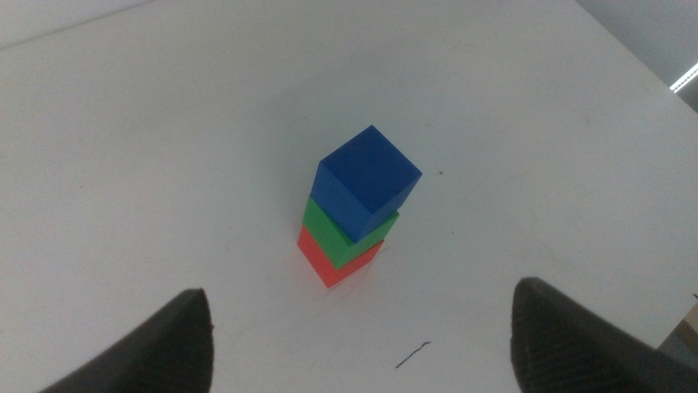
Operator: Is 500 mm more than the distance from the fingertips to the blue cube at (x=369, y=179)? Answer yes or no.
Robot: yes
